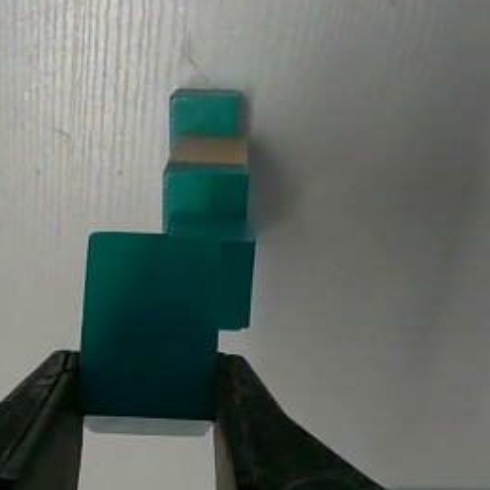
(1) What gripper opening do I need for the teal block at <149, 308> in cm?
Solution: ~2.6 centimetres
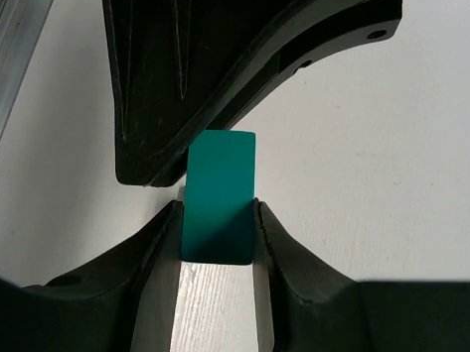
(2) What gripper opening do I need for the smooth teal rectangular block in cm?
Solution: ~2.5 centimetres
